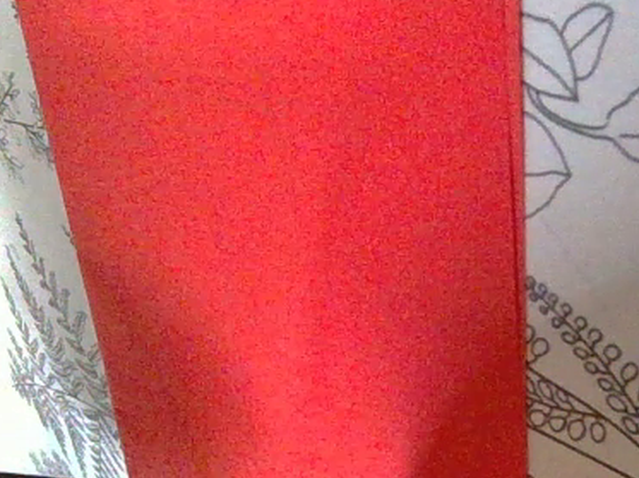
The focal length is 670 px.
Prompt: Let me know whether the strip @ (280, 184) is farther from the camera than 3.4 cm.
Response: yes

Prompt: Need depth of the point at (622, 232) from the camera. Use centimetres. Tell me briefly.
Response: Its depth is about 5 cm.

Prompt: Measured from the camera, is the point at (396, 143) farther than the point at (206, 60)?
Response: no

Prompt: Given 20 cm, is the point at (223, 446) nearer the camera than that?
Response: yes

